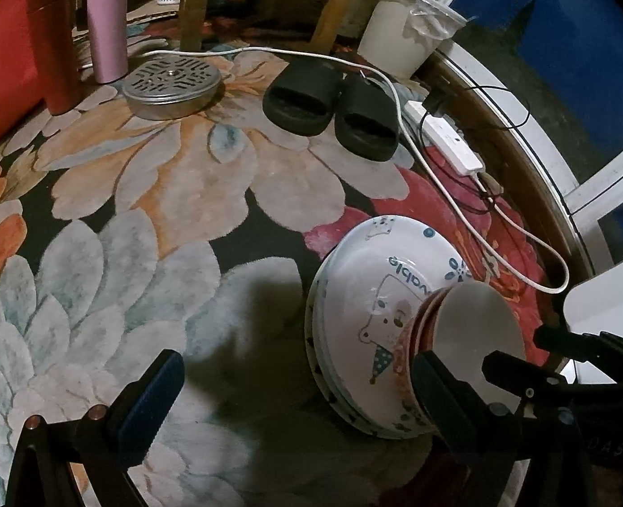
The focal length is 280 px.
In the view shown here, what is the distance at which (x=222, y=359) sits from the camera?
0.654 ft

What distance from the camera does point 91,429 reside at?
0.05 m

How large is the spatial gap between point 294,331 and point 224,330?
0.194 feet

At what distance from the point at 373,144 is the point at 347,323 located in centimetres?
24.8

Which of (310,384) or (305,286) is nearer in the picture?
(310,384)

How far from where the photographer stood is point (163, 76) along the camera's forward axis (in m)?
0.28

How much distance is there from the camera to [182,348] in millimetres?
193

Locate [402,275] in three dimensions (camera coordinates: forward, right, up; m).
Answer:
(0.251, 0.087, -0.019)

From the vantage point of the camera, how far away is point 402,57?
0.52m

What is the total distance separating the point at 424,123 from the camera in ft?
1.47

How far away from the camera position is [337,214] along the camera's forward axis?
0.30 metres

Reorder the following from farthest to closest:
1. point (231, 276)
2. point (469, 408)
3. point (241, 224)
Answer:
point (241, 224) → point (231, 276) → point (469, 408)

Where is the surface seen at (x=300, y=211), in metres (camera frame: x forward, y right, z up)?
(0.286, -0.012, 0.044)

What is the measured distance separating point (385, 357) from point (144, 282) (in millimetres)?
212

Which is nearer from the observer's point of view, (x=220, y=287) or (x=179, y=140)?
(x=220, y=287)

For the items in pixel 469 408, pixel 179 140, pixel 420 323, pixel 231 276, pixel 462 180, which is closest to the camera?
pixel 469 408

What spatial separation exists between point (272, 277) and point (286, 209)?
0.254 feet

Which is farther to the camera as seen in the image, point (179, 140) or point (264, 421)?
point (179, 140)

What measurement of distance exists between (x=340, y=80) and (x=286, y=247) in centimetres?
27.7

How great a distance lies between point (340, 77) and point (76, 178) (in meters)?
0.38

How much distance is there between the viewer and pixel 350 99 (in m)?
0.35

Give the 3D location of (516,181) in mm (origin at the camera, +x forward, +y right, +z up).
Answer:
(484, 463, 173)

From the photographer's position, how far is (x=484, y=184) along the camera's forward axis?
46.9cm
